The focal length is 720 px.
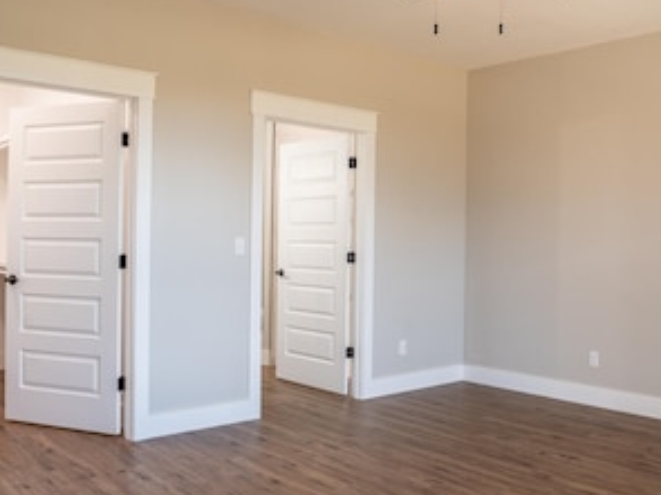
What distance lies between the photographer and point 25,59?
4.16m

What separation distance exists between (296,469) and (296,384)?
2.28m

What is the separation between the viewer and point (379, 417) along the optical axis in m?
5.22

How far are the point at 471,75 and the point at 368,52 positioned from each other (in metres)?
1.20

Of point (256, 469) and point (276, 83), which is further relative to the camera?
point (276, 83)

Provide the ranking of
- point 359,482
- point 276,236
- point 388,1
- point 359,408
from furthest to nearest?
point 276,236 > point 359,408 > point 388,1 > point 359,482

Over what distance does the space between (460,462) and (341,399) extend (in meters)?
1.76

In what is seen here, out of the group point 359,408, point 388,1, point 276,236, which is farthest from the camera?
point 276,236

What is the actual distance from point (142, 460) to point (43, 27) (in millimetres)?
2533

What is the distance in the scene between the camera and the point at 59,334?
4.91 m

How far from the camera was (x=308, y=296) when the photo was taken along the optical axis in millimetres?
6264

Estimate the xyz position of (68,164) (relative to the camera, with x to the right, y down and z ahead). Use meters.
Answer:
(-1.72, -0.55, 4.92)

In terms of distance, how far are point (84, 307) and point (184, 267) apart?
2.24 ft

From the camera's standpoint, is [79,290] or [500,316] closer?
[79,290]

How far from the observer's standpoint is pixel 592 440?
457 cm

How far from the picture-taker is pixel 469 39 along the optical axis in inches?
214

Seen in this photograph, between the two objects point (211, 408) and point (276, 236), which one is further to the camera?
point (276, 236)

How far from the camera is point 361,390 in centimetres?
580

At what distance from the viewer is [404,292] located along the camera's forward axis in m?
6.07

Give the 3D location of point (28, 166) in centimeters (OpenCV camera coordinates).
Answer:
(-205, -56, 512)

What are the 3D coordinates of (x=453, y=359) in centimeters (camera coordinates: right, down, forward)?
(113, 101, 646)

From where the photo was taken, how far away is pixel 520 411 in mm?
5367

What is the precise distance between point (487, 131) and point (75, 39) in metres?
3.49
